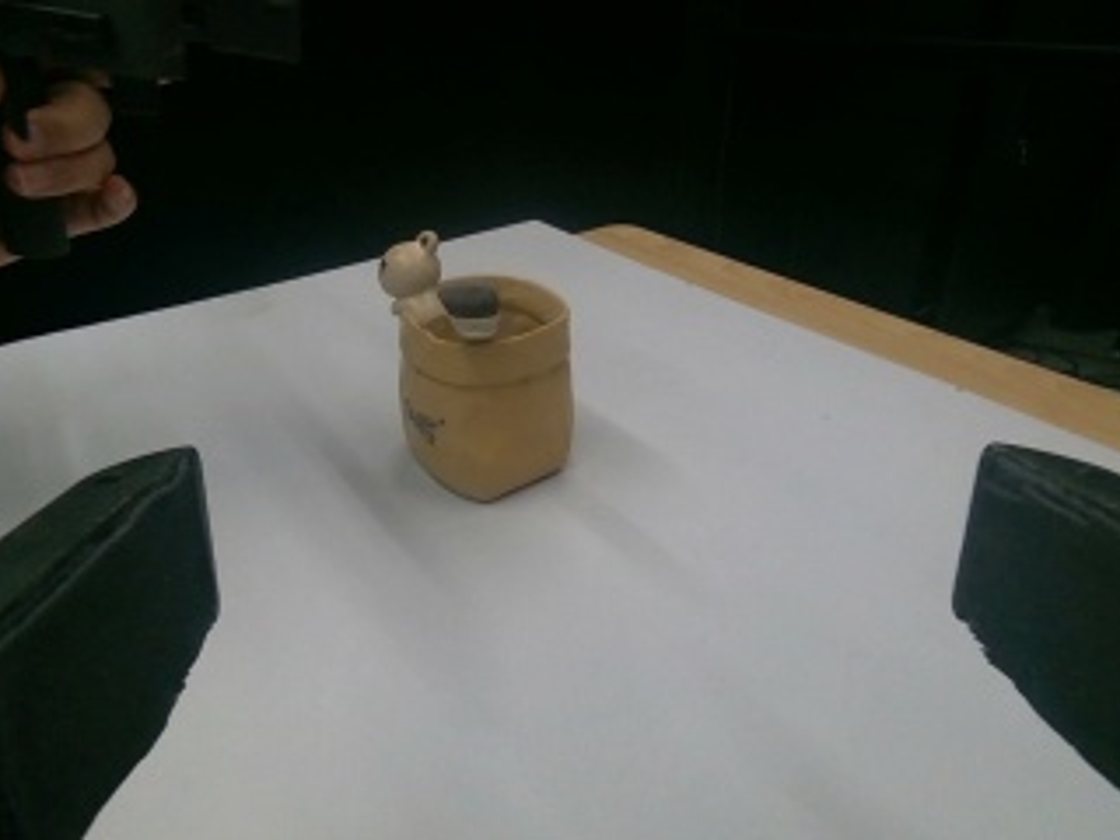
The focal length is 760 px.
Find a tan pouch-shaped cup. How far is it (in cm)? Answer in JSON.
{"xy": [484, 390], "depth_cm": 30.7}
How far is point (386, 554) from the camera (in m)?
0.307
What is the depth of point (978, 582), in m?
0.082
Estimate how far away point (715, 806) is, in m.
0.210
